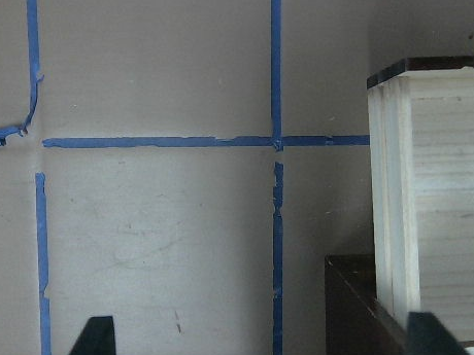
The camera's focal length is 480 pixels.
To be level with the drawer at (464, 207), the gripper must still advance 22 cm.
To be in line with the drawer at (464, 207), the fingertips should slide 18 cm right.
